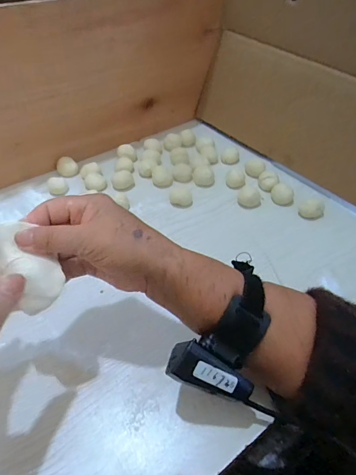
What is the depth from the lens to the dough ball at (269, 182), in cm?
54.7
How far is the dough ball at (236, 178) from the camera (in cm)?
55.2
